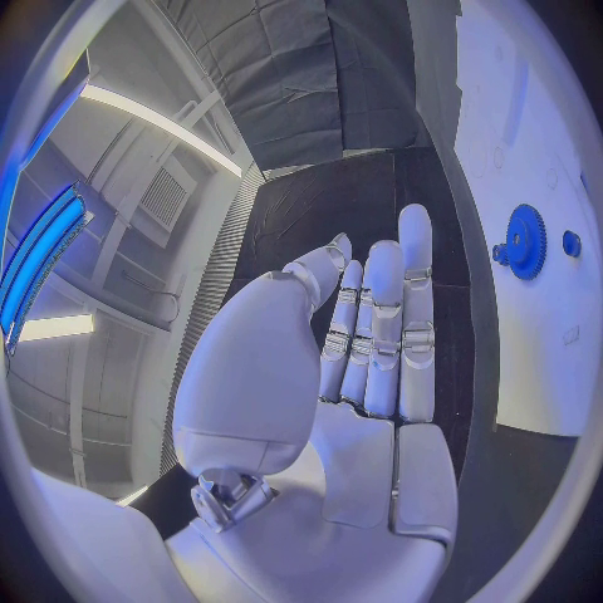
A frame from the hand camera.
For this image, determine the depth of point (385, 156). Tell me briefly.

About 79 centimeters.

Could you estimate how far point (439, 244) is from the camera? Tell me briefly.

About 56 centimeters.

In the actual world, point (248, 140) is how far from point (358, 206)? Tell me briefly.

86 centimeters or so.

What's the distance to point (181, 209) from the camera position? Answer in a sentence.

I'd say 133 centimeters.

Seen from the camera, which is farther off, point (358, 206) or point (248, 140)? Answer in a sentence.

Point (248, 140) is deeper.

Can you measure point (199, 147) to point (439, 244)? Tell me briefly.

177 centimeters

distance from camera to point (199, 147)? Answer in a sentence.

I'd say 107 centimeters.

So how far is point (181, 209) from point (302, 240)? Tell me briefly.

Roughly 138 centimeters in a straight line.

